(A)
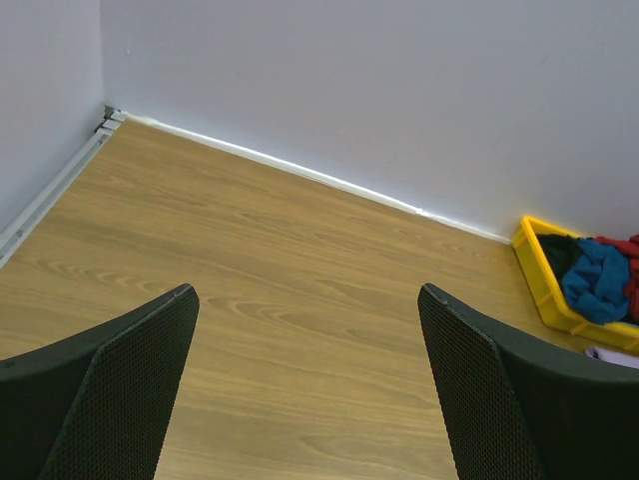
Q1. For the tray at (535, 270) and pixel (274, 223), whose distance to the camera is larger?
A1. the tray at (535, 270)

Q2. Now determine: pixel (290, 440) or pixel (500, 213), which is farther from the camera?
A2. pixel (500, 213)

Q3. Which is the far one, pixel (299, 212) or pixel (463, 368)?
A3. pixel (299, 212)

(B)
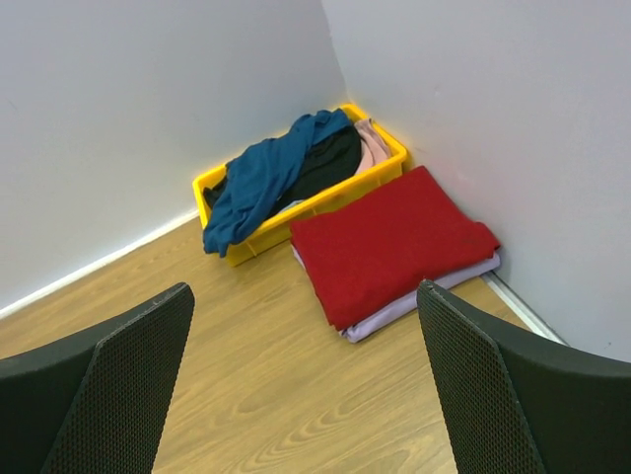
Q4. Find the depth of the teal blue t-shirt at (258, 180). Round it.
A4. 65cm

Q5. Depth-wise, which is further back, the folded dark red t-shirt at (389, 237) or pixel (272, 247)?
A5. pixel (272, 247)

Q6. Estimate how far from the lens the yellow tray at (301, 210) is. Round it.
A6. 64cm

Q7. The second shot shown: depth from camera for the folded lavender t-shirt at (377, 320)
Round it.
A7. 50cm

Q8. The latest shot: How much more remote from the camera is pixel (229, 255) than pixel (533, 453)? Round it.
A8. 59cm

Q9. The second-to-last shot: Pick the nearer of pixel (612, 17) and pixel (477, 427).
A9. pixel (477, 427)

